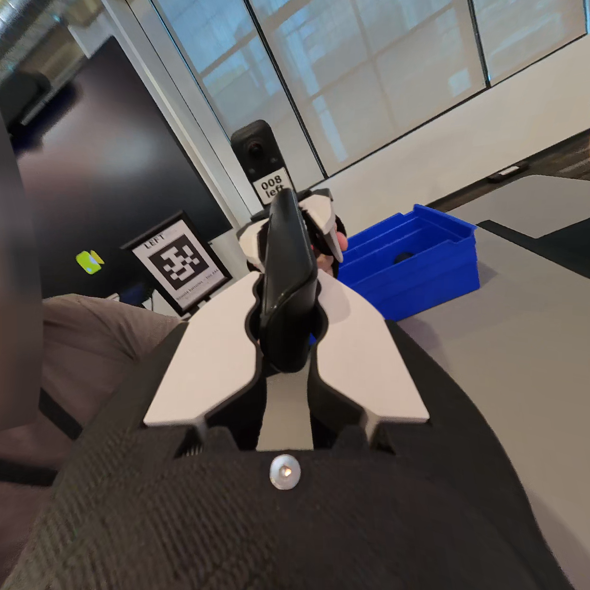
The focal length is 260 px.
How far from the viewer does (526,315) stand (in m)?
0.33

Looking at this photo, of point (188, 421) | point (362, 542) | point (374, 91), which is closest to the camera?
point (362, 542)

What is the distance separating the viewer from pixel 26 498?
0.27 metres

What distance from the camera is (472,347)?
0.33 m

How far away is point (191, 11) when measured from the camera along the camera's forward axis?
7.158 feet

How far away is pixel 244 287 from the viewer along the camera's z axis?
0.371 ft

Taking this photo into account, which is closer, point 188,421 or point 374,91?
point 188,421

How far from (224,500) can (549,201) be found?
0.69 m

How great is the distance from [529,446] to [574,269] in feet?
0.85

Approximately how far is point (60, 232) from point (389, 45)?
2936mm

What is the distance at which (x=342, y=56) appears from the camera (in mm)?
2269

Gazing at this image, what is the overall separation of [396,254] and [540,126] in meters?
2.98

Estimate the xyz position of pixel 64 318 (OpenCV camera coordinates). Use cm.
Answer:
(-33.3, 3.2, 37.1)

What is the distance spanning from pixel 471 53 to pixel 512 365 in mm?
3122

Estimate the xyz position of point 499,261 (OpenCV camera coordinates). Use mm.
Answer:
(328, -55, 430)

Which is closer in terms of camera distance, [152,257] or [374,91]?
[152,257]

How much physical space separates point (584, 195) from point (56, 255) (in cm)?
237.6

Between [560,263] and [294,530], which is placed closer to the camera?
[294,530]

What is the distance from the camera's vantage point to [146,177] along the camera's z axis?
138.5 cm

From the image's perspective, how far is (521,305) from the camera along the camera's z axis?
1.129 ft

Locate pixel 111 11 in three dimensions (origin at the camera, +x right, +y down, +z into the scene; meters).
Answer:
(-1.358, -2.100, 1.854)

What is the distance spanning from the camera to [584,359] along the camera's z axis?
0.26m

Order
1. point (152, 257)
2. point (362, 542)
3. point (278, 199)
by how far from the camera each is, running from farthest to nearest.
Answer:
point (152, 257)
point (278, 199)
point (362, 542)
